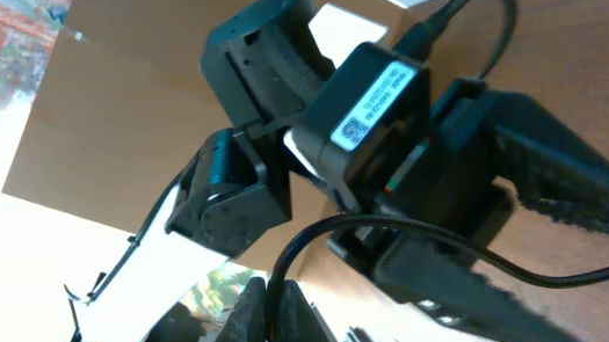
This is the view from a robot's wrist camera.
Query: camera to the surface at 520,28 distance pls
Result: 63.4 cm
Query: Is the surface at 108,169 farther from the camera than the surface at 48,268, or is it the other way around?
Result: the surface at 48,268
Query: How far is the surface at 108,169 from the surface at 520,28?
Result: 91.0 cm
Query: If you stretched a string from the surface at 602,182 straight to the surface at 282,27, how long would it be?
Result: 14.7 cm
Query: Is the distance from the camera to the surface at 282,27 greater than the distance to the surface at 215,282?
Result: no
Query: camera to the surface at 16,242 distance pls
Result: 210.0 cm
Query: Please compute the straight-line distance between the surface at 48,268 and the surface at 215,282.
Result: 106.8 cm
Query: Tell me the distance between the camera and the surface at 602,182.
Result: 13.4 cm
